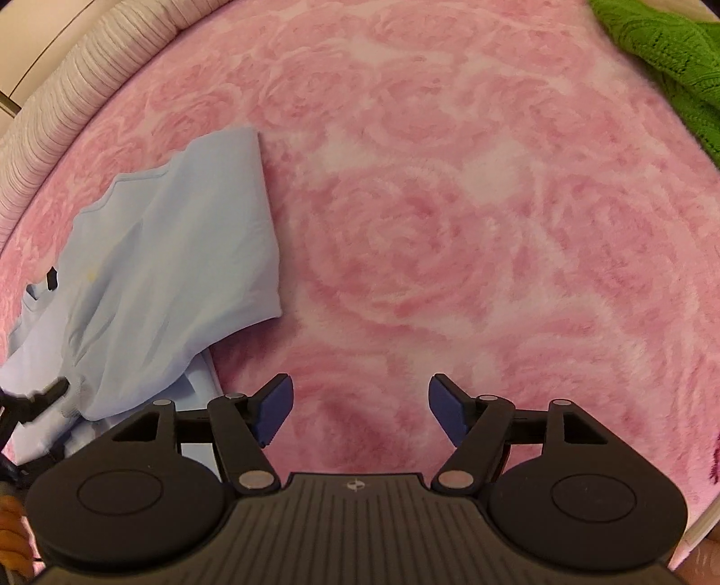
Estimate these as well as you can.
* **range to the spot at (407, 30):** 262 mm.
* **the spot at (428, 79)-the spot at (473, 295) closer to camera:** The spot at (473, 295).
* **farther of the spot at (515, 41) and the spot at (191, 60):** The spot at (191, 60).
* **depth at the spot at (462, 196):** 200 mm.
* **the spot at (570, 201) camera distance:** 179 mm.
